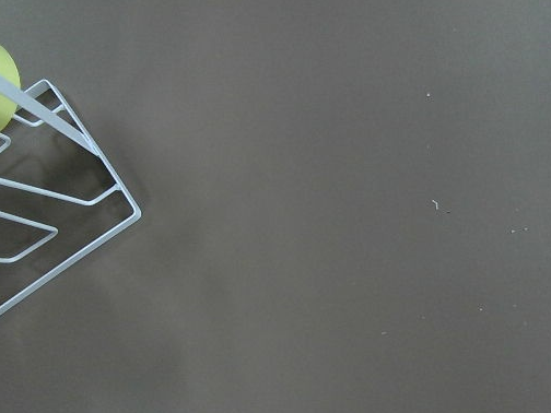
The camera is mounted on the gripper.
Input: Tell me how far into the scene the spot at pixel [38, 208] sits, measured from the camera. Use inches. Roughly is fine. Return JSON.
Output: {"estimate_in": 15}
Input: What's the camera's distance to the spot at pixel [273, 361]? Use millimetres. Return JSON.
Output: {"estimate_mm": 370}
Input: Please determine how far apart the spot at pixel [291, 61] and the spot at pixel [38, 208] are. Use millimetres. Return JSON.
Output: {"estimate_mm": 226}
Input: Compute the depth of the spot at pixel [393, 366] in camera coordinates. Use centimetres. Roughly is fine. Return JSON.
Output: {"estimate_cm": 37}
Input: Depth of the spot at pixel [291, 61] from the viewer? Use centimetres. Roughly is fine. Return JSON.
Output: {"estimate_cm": 41}
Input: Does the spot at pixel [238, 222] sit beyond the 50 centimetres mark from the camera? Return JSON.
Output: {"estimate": false}
